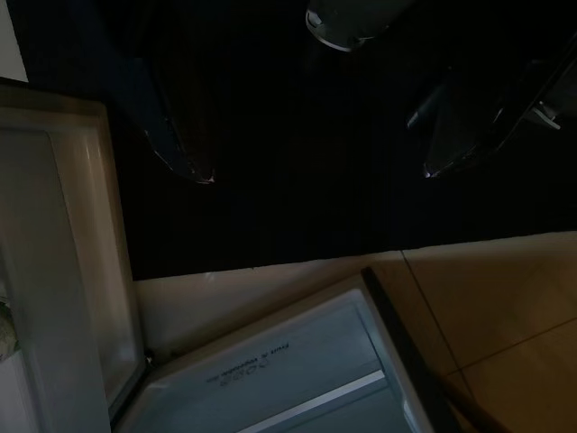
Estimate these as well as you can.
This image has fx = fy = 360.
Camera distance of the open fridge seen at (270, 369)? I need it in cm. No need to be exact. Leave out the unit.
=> 56
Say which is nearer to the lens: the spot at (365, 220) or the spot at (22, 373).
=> spot at (22, 373)
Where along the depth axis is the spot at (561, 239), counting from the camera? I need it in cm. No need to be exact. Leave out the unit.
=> 70
